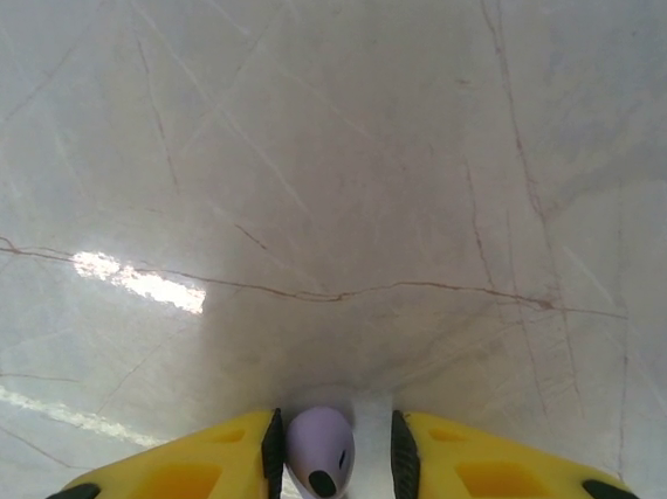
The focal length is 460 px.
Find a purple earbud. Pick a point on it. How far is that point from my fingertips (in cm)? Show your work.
Where the fingertips would meet: pixel (336, 434), depth ~ 9.3 cm
Purple earbud: pixel (320, 443), depth ~ 8.5 cm
Forward = object depth - fingertip depth = 8.5 - 9.3 = -0.8 cm
Right of the fingertips ~ -0.3 cm
Down from the fingertips ~ -0.1 cm
Total distance = sqrt(forward**2 + right**2 + down**2) = sqrt((-0.8)**2 + (-0.3)**2 + (-0.1)**2) = 0.9 cm
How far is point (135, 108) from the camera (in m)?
0.073
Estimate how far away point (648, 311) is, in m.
0.079
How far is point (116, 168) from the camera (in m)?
0.076
